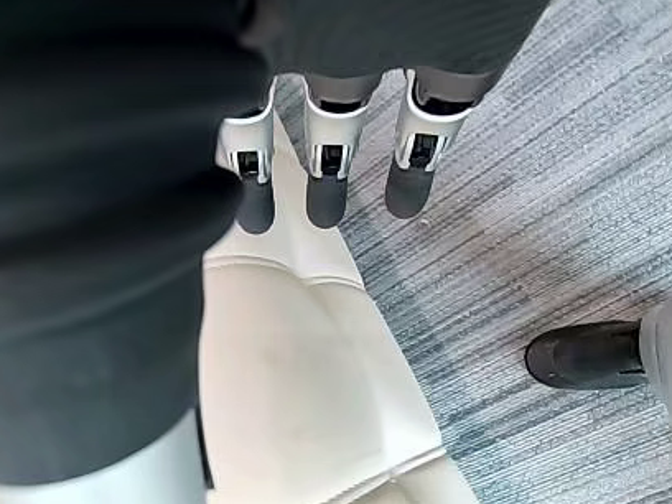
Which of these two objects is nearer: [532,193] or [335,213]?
[335,213]

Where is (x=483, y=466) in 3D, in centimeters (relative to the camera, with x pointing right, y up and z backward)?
(16.8, -24.8, -59.1)

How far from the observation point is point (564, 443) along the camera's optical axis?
56.4 cm

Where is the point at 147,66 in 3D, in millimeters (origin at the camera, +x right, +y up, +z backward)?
(-19, 18, -48)

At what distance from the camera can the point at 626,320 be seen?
542mm

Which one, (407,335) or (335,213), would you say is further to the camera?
(407,335)

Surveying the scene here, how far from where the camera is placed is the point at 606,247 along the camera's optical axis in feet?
1.84

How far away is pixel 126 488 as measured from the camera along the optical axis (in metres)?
0.06

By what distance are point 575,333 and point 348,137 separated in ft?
1.56

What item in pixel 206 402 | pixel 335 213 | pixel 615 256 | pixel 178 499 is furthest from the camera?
pixel 615 256

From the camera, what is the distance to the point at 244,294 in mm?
367

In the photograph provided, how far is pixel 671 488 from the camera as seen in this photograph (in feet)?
1.72

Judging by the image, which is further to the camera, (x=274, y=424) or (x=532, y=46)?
(x=532, y=46)

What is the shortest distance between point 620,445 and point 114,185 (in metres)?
0.62

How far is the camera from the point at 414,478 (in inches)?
16.31

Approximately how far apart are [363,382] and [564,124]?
37.2cm

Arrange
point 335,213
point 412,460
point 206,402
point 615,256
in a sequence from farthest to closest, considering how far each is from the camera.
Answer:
point 615,256 → point 412,460 → point 206,402 → point 335,213

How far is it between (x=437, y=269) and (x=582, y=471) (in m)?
0.26

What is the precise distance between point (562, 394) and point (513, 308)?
10.3cm

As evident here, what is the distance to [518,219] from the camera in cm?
59.4

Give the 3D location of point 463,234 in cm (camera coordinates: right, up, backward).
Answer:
(15.1, 2.0, -61.6)

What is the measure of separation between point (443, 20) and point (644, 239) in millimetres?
556

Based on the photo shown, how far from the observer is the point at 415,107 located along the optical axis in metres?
0.14
